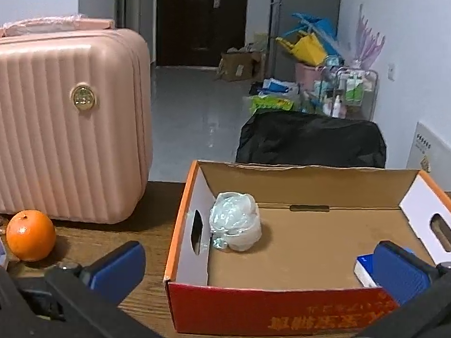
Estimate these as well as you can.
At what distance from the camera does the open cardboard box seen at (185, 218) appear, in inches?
Close to 13.9 in.
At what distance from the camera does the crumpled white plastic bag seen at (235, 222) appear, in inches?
Close to 15.4 in.
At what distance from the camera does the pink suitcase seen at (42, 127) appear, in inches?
Close to 13.8 in.
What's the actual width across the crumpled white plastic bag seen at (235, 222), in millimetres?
Just about 59 mm.
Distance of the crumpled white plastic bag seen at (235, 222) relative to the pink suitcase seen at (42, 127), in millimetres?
Approximately 245 mm.
